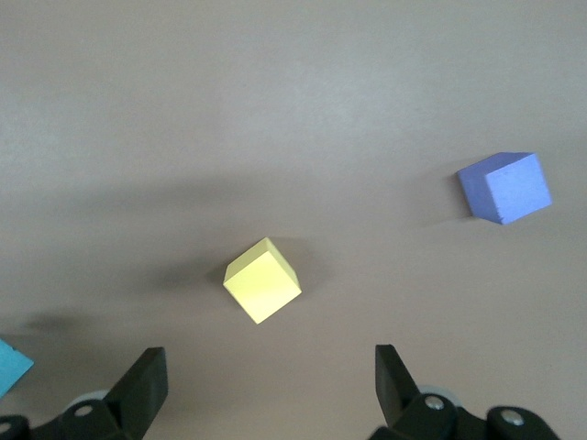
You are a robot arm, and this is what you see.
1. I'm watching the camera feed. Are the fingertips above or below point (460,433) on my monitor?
Above.
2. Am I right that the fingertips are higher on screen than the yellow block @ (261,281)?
No.
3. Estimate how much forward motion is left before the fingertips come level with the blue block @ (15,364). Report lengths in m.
0.250
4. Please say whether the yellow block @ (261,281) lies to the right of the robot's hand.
No.
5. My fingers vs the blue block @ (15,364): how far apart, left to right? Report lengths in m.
left 0.326
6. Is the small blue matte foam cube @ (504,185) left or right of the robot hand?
right
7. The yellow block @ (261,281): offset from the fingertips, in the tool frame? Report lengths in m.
left 0.023, then down 0.029, then forward 0.211
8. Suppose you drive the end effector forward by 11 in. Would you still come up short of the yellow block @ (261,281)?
No.
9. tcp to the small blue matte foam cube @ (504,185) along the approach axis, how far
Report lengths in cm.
22.0
